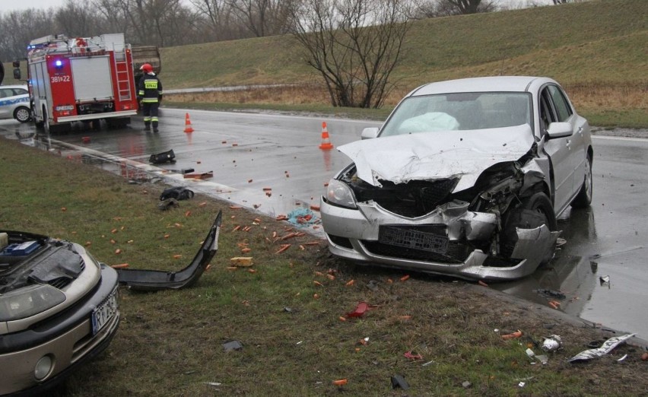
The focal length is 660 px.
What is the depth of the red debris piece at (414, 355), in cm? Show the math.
Opposite edges: (403, 353), (422, 358)
True size ≈ 12.1 cm
Apparent size = √((422 - 403)² + (358 - 353)²) = 20 px
Distance from the camera = focal length × true size / apparent size = 660 × 12.1 / 20 = 399.3 cm
